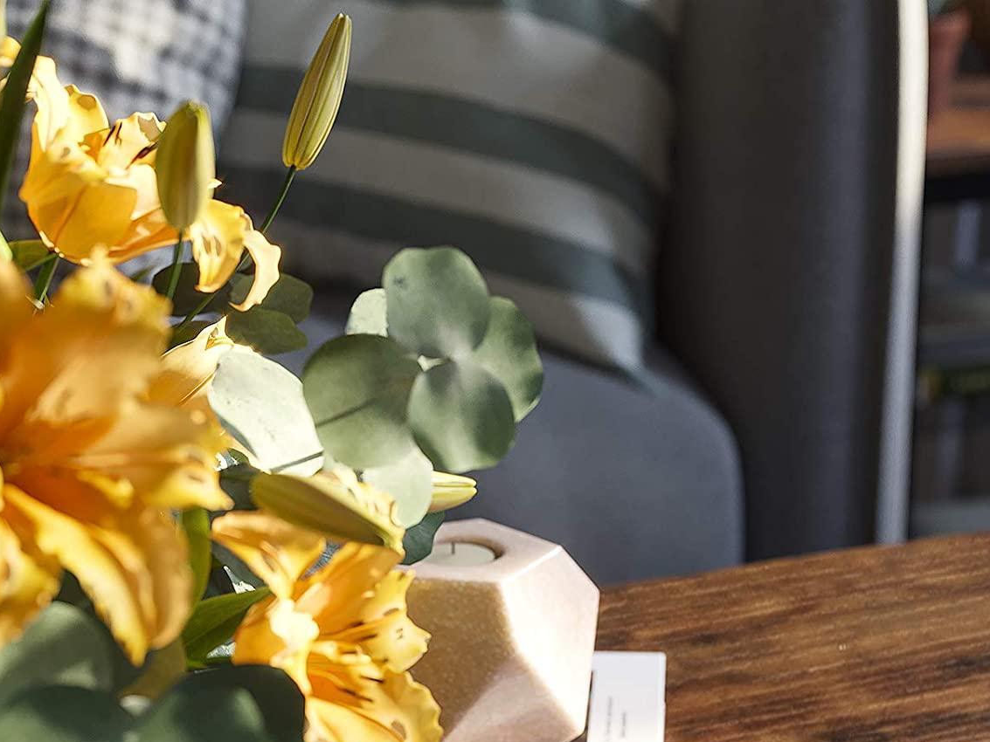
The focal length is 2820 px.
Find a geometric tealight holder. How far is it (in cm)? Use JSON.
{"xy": [503, 644], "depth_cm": 124.0}
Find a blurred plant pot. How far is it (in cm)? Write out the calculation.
Location: (944, 58)
Edges: (933, 117), (952, 12)
Size in the image = sqrt((952 - 933)^2 + (117 - 12)^2) = 107 px
True size ≈ 9.7 cm
Distance from the camera = focal length * true size / size in the image = 2820 * 9.7 / 107 = 255.6 cm
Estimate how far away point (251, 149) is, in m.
2.27
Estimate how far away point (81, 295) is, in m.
0.80
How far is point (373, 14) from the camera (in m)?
2.18
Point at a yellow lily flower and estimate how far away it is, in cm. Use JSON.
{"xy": [339, 649], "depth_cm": 91.9}
